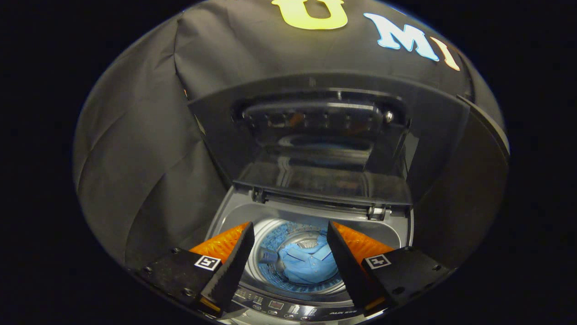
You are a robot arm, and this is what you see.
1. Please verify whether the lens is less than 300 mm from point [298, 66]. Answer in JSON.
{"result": false}
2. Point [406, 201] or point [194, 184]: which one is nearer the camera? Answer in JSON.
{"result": "point [406, 201]"}
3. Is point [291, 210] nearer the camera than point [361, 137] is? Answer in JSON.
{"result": false}
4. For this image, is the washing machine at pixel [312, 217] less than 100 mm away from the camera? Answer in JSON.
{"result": false}
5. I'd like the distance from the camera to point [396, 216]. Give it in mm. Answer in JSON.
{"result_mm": 197}
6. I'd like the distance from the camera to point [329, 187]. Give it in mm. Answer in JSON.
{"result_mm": 235}
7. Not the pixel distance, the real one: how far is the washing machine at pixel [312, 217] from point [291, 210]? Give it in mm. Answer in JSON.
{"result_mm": 41}
